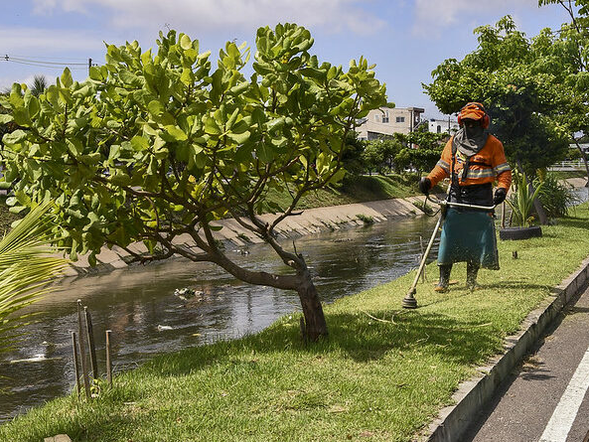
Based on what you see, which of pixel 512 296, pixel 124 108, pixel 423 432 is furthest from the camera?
pixel 512 296

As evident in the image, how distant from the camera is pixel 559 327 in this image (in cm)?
761

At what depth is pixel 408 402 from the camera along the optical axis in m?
4.76

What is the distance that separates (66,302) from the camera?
47.1 ft

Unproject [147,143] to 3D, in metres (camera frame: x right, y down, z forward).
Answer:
(-1.00, -0.53, 5.10)

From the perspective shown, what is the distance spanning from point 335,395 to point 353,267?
12.5 m

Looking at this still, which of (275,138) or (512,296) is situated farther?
(512,296)

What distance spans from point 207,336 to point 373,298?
2.30 m

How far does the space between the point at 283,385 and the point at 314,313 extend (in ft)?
4.74

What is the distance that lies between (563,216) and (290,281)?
49.0ft

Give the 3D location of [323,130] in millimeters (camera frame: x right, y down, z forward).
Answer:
(230, -721, 5937)

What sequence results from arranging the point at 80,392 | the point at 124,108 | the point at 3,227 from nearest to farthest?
1. the point at 80,392
2. the point at 124,108
3. the point at 3,227

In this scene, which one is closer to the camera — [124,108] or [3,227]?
[124,108]

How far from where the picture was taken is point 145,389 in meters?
5.35

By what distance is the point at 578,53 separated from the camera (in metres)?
27.9

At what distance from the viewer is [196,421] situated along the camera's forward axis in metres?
4.59

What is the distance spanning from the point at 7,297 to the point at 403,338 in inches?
141

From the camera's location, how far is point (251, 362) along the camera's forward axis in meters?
6.04

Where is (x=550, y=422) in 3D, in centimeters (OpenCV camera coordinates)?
(167, 131, 480)

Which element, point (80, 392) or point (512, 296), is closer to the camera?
point (80, 392)

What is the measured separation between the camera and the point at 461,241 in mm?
8873

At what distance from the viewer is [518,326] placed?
6.85 metres

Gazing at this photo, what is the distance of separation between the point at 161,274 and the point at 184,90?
1270 centimetres
